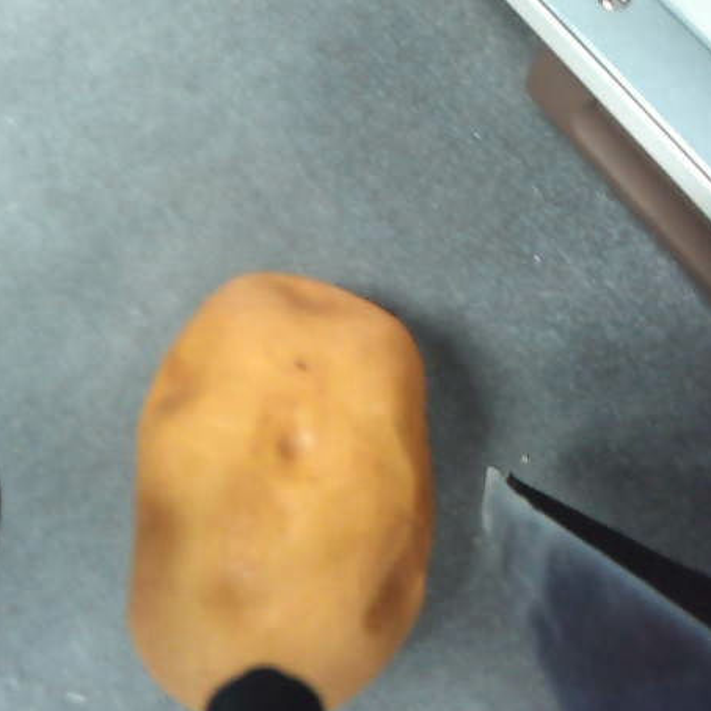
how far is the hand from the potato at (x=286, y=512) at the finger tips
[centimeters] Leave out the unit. 1.0
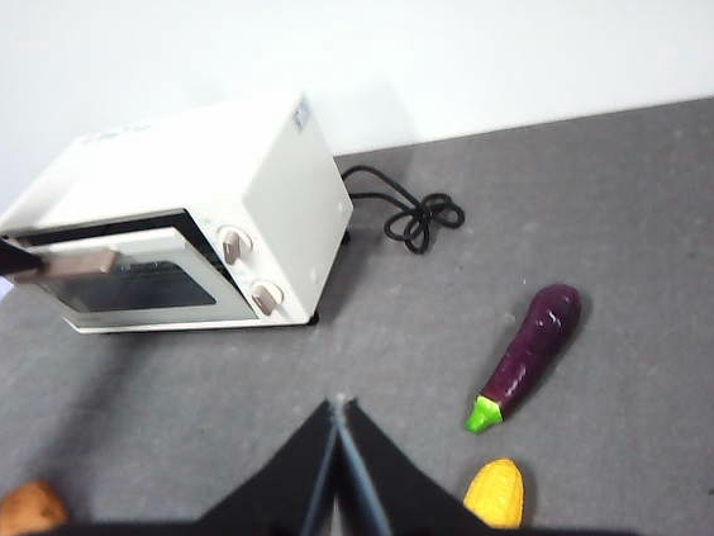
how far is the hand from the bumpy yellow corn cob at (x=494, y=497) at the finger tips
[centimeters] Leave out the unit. 32.3
